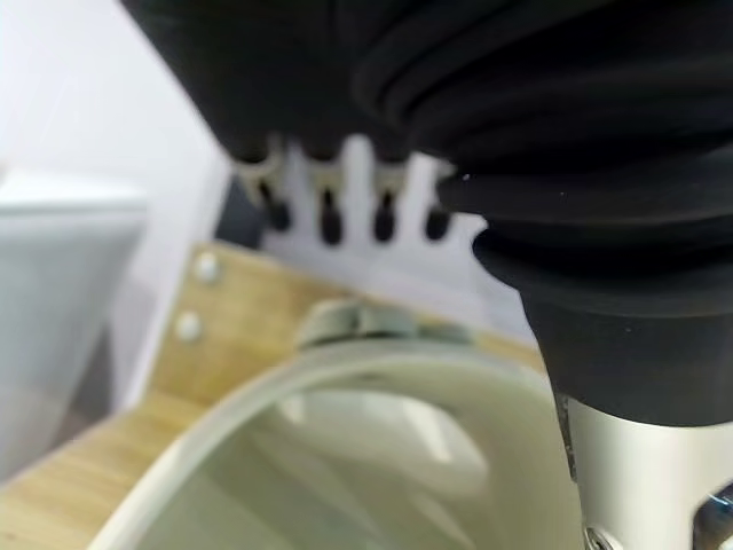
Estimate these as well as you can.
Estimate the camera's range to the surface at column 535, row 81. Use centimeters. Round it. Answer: 5cm.
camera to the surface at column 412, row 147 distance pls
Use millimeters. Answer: 75mm.
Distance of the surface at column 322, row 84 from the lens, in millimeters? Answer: 83mm.
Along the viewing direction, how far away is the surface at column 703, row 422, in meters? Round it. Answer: 0.06m.
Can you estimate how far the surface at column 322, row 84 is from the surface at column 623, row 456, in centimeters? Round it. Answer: 10cm.
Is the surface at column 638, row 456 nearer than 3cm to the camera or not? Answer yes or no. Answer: No.
